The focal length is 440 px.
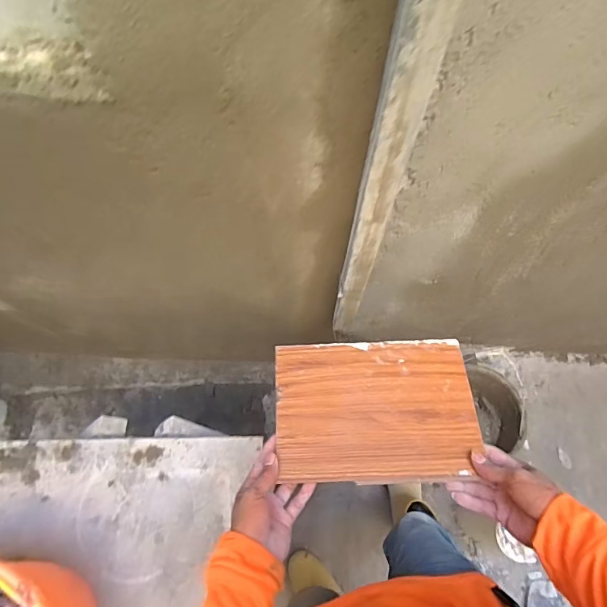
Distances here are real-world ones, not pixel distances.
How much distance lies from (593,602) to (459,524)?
3.083ft

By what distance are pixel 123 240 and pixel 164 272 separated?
138mm

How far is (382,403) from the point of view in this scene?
0.63 metres

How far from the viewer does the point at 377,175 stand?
453mm

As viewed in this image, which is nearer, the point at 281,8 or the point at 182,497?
the point at 281,8

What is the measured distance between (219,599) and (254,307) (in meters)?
0.59

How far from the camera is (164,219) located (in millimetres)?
626

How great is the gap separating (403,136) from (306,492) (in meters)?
0.45

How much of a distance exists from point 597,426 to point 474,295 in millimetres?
733

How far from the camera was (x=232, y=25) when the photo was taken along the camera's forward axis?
0.35 metres

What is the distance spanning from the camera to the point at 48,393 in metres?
1.38

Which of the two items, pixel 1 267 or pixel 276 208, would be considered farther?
pixel 1 267

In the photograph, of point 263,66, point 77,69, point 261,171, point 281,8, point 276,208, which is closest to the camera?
point 281,8

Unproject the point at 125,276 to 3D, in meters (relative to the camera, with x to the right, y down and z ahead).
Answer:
(-0.334, -0.051, 0.833)

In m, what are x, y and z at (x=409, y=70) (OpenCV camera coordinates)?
(0.080, -0.176, 0.336)

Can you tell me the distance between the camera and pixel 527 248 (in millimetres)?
832

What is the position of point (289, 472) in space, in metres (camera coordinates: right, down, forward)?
(-0.018, 0.219, 0.577)

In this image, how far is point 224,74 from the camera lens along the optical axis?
0.39m

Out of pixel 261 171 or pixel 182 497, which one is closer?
pixel 261 171

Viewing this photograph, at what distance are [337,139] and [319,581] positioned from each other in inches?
45.03

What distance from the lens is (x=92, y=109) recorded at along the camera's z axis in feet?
1.40

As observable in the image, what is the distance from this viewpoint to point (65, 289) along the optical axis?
0.88 meters

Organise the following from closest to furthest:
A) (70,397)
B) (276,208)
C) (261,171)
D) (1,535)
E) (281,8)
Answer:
(281,8) → (261,171) → (276,208) → (1,535) → (70,397)
